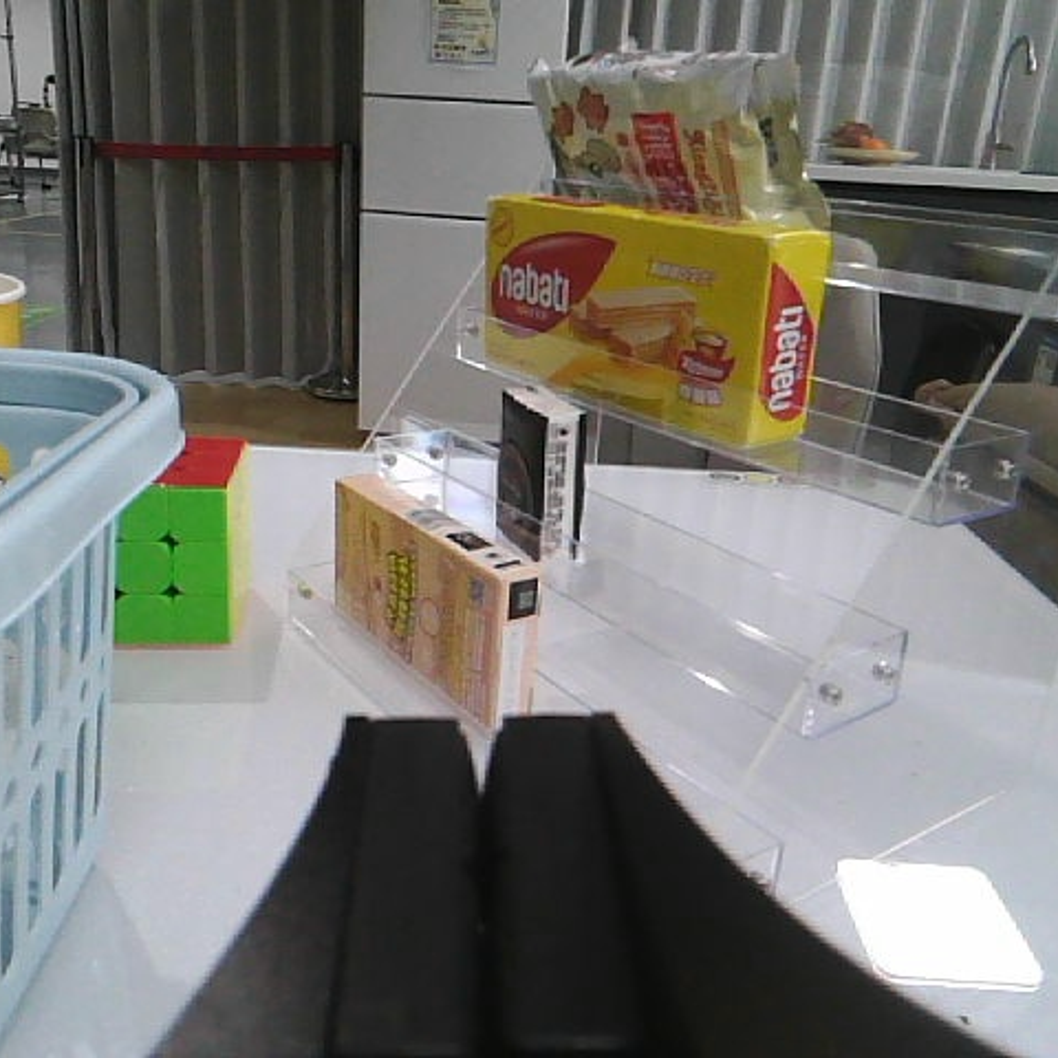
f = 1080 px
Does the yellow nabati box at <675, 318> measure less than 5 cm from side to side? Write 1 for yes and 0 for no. 0
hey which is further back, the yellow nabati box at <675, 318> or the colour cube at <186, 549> colour cube
